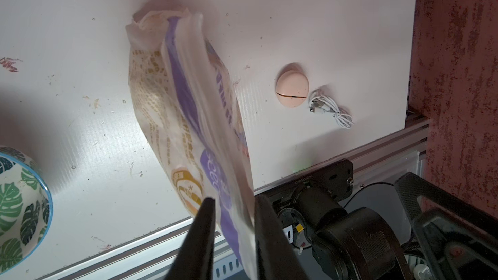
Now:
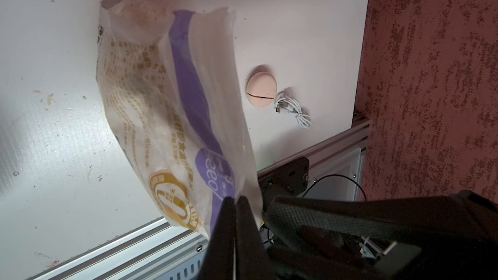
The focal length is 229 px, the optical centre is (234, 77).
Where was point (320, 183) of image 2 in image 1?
[367, 190]
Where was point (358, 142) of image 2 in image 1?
[416, 144]
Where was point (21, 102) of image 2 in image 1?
[74, 106]
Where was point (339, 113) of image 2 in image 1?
[389, 112]
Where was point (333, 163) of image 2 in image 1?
[384, 167]
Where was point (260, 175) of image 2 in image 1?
[297, 177]
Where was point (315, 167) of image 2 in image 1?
[361, 172]
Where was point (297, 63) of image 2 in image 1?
[332, 59]
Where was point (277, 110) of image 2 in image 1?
[312, 109]
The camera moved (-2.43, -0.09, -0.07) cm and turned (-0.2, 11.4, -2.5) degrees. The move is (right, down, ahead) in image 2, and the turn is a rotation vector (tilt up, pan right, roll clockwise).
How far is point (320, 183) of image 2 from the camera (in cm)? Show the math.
Match in image 1: (367, 190)
Lens distortion: small, but non-square pixels can throw off triangulation
Depth ≈ 49.7 cm
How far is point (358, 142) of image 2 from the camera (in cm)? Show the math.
Match in image 1: (416, 144)
Lens distortion: small
With the camera's turn undone = (416, 144) rotated by (0.2, -11.4, 2.5) degrees = (348, 141)
Parallax in x = 348 − 358 = -10 px
Pixels from centre = 348 − 234 = 114 px
Depth = (focal length × move right − pixels from centre × move ahead) ÷ parallax = (229 × (-2.43) − 114 × (-0.07)) ÷ (-10) = (-556.47 − (-7.98)) ÷ (-10) = -548.49 ÷ (-10) = 54.8 cm
